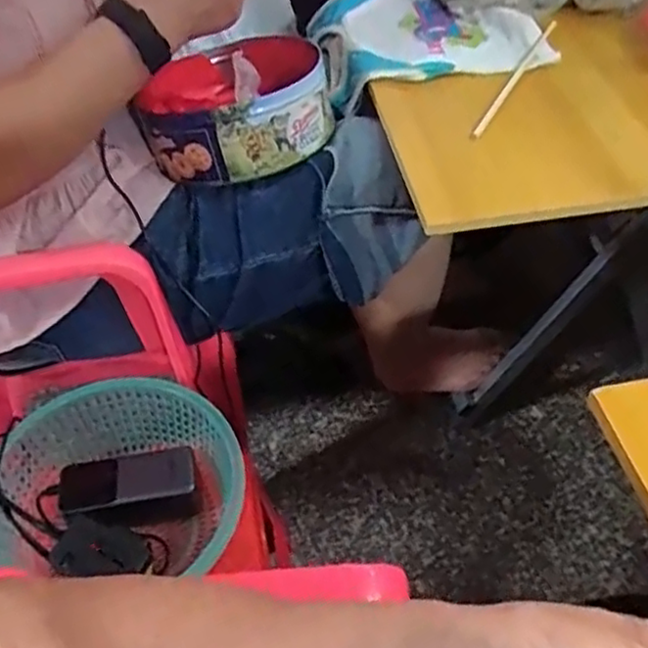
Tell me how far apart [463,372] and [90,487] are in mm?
562

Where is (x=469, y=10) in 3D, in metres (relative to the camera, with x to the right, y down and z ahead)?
(0.165, -0.356, 0.788)

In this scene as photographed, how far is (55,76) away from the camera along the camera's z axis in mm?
533

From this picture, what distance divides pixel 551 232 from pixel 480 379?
0.786 ft

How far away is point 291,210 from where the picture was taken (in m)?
0.669

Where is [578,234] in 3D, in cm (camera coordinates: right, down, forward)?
(33.3, -11.8, 91.7)

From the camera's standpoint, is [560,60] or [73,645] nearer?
[73,645]

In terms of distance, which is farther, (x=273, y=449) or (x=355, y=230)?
(x=273, y=449)

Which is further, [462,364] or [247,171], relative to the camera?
[462,364]

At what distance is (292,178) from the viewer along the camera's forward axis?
2.184 feet

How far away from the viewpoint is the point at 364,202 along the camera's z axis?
2.165 feet

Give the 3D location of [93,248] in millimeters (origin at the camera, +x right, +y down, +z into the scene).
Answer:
(-216, -71, 640)

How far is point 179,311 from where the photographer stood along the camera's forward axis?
2.352 feet

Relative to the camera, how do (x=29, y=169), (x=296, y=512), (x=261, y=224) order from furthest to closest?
(x=296, y=512), (x=261, y=224), (x=29, y=169)

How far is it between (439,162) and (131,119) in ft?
0.937

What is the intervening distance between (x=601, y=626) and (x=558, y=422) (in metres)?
0.809

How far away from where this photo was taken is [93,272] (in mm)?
640

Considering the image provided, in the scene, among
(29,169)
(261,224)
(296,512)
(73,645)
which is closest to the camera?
(73,645)

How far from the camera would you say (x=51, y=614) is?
0.327m

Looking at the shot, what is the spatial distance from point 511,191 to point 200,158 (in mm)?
288

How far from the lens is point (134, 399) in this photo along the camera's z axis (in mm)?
703

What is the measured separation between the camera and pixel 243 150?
637 millimetres

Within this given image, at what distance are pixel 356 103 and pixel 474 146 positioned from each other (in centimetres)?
15.0
